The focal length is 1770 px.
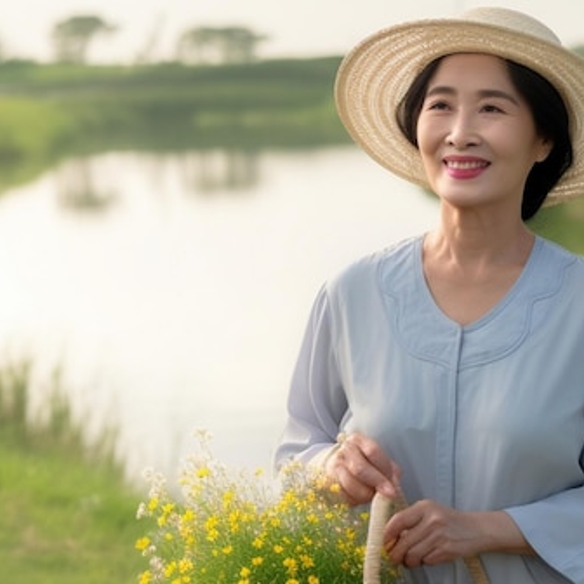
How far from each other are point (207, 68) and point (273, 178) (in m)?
24.7

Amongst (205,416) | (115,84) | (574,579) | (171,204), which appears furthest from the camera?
(115,84)

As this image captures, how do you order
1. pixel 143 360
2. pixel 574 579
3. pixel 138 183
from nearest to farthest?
pixel 574 579, pixel 143 360, pixel 138 183

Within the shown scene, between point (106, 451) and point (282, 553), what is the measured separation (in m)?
7.45

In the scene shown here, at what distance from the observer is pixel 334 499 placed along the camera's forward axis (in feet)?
8.78

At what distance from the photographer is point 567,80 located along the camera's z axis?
8.69ft

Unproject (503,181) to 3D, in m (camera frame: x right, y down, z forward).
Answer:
(0.31, -0.16, 2.58)

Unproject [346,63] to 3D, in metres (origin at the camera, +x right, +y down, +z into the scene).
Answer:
(0.09, -0.36, 2.81)

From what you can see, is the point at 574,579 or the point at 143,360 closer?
the point at 574,579

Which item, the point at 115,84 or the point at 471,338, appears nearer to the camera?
the point at 471,338

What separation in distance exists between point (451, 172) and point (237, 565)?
26.7 inches

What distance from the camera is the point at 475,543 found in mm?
2491

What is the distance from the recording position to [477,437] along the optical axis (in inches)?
99.8

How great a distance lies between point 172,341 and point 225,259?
7462 mm

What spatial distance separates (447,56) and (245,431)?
8.62 meters

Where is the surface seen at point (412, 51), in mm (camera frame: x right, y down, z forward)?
(187, -372, 2730)

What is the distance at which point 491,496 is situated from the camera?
8.36ft

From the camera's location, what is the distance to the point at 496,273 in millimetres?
2635

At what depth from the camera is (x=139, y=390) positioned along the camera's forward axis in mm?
12895

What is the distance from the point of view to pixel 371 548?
2376 mm

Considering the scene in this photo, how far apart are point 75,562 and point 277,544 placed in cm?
432

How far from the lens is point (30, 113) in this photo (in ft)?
212

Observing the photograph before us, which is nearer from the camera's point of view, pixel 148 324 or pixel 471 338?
pixel 471 338
